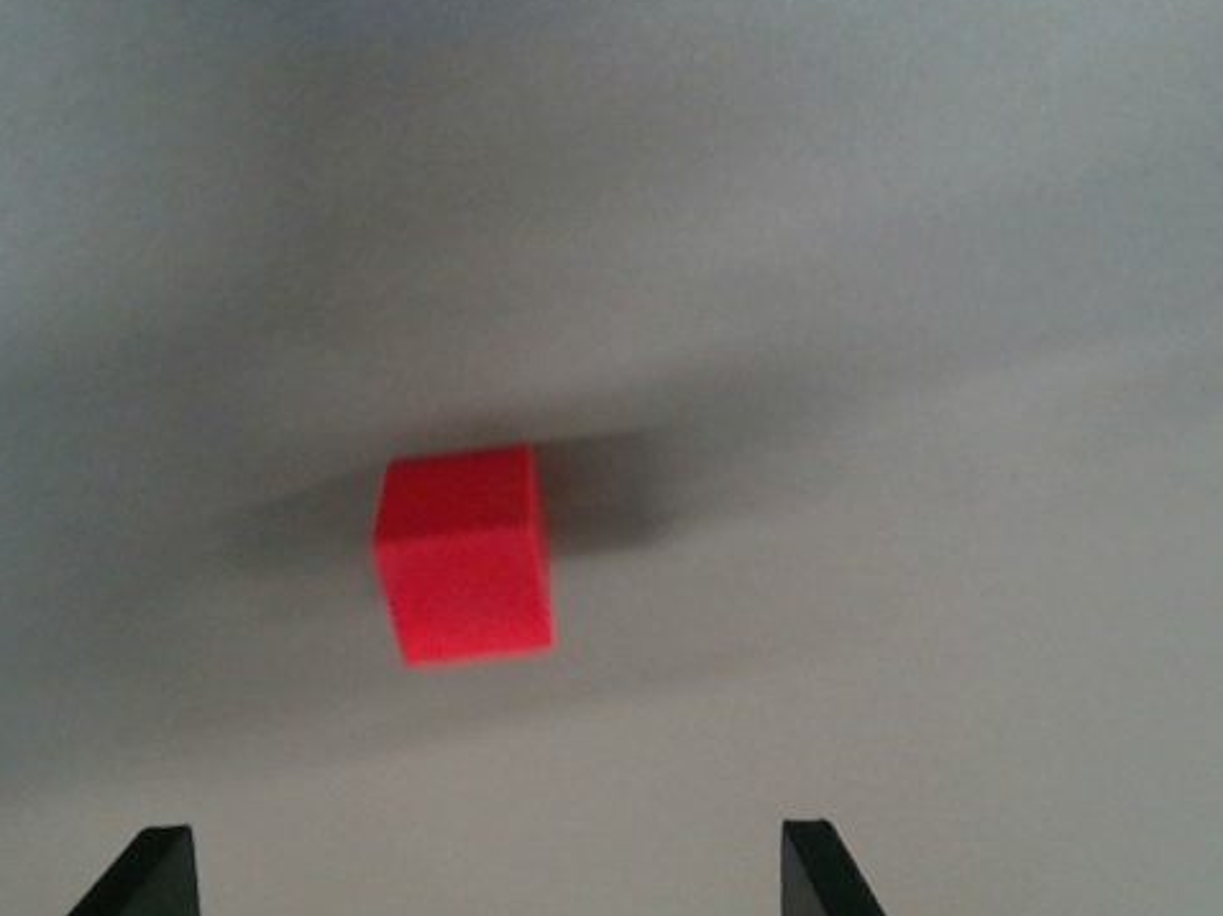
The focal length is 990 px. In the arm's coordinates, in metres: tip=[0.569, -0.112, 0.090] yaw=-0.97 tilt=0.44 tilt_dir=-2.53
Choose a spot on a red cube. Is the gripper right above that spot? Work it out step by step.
Red cube: at (461, 556)
Spot straight below the gripper: (501, 607)
Gap right in the image: about -0.007 m
Gap up in the image: about 0.012 m
Image right, in the arm's axes = (cos(yaw), sin(yaw)) = (cos(-0.97), sin(-0.97)) = (0.565, -0.825)
Image up, in the arm's axes = (-sin(yaw), cos(yaw)) = (0.825, 0.565)
Move = gap right * image right + gap up * image up = -0.007 * (0.565, -0.825) + 0.012 * (0.825, 0.565) = (0.006, 0.013) m
Goal = tip + move = (0.569, -0.112) + (0.006, 0.013) = (0.575, -0.099) m
Length of the move = sqrt(0.006^2 + 0.013^2) = 0.014 m
Lined up (within 0.02 m)? 0.014 < 0.02, so yes
